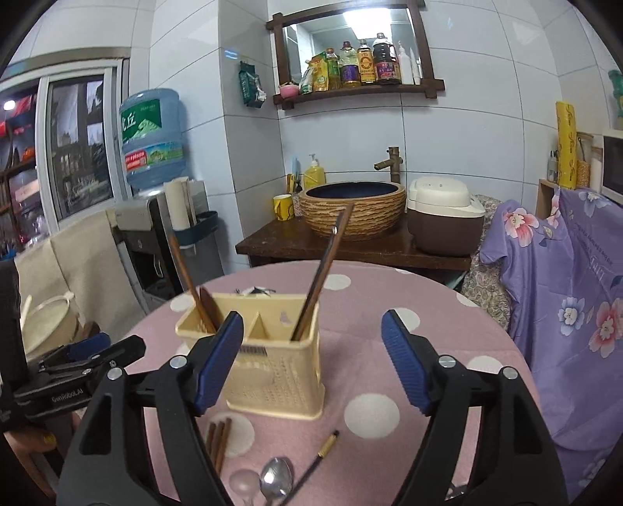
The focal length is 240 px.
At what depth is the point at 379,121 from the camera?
911 mm

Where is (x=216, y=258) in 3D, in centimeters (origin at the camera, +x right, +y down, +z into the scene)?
(-42.3, 3.0, 100.2)

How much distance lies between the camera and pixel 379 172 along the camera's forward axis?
1.014 m

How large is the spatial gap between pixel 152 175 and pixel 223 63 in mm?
503

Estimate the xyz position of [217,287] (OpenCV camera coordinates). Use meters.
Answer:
(-0.250, 0.093, 0.590)

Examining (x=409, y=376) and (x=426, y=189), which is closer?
(x=409, y=376)

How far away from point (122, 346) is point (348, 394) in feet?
0.912

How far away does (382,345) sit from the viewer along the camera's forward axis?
36.2cm

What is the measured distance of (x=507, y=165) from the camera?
2.477 ft

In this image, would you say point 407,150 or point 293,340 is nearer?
point 293,340

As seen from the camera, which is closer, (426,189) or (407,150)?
(426,189)

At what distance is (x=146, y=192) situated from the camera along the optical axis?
0.731 m

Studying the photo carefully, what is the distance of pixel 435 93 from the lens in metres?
0.731

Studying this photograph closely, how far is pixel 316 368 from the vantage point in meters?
0.235

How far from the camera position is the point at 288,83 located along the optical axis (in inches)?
35.40

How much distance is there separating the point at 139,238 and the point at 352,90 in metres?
1.043

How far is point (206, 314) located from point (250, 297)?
58mm
